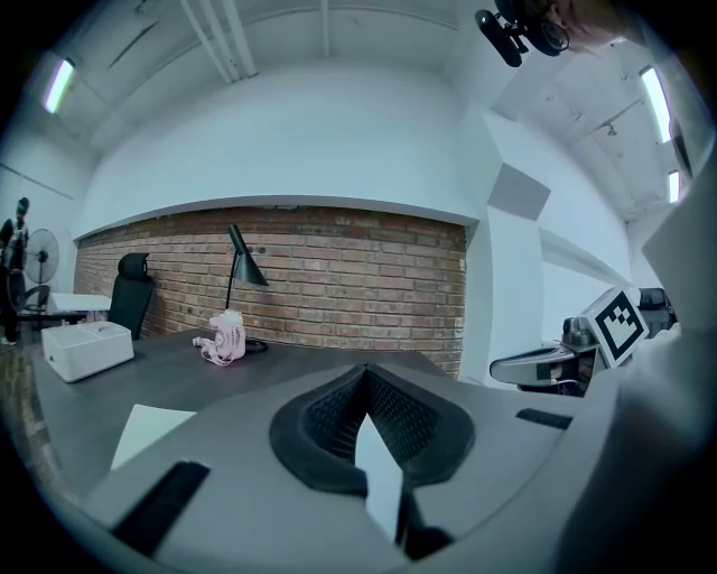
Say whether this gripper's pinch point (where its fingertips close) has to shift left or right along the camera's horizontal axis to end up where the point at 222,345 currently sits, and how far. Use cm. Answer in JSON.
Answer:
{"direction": "left", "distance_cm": 45.8}

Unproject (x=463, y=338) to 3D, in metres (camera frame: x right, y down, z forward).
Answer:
(0.552, 0.280, 0.801)

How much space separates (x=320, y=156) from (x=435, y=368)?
104.4cm

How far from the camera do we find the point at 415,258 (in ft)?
2.669

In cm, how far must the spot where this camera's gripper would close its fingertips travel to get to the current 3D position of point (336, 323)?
67.6

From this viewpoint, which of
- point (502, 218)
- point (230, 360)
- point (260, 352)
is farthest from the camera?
point (502, 218)

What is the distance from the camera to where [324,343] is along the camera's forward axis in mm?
754

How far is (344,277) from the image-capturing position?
0.784 m

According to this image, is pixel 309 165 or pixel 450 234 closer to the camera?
pixel 309 165

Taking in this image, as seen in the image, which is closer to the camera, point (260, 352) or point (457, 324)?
point (260, 352)

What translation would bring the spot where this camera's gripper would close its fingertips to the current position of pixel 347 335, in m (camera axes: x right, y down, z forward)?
(-0.062, 0.180, 0.654)

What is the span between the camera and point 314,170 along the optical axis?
0.671m

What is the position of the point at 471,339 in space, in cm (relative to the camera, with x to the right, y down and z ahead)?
(55.8, 26.9, 73.9)

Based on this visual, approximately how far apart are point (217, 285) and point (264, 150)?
0.740 meters

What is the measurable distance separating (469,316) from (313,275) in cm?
80.9

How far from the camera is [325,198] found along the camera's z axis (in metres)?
0.691

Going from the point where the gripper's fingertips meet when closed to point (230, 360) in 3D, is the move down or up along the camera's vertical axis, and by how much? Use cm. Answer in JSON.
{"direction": "down", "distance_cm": 19.2}

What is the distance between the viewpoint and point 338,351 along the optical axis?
2.371 ft

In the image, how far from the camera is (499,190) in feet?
1.956

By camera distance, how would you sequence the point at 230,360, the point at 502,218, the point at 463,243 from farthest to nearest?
the point at 463,243 → the point at 502,218 → the point at 230,360

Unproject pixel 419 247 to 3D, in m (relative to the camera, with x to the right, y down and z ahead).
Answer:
(0.303, -0.194, 0.819)

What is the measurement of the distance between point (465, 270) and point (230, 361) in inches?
43.85

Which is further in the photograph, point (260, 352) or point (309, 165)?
point (309, 165)

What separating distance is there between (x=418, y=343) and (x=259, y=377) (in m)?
0.687

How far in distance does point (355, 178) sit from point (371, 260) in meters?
0.382

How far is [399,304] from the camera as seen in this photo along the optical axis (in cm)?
79.2

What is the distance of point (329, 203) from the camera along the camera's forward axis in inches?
28.62
